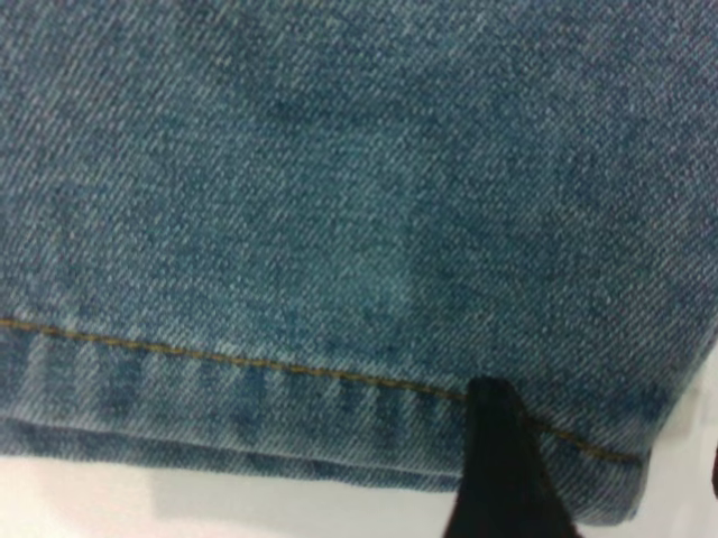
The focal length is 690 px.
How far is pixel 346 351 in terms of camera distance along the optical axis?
0.120 metres

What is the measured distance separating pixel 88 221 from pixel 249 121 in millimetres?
31

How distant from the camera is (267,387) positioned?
12.0cm

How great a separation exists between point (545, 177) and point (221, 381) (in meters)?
0.065

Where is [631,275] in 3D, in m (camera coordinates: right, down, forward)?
(0.044, -0.001, 0.116)

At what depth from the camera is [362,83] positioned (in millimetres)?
108

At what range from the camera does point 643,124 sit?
4.38 inches

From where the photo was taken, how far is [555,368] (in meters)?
0.118

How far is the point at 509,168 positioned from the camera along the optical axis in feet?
0.367

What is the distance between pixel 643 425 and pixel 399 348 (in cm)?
4.3

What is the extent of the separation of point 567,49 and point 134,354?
87 millimetres

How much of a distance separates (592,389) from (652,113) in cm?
4.6

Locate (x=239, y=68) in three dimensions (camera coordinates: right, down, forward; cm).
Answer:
(-2.0, -3.3, 10.8)

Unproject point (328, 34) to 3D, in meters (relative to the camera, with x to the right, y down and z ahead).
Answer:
(-0.006, -0.037, 0.106)

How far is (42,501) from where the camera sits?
0.438ft

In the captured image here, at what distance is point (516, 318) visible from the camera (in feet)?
0.388

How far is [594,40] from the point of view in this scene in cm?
10.8

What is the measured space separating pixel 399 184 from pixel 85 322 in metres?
0.058
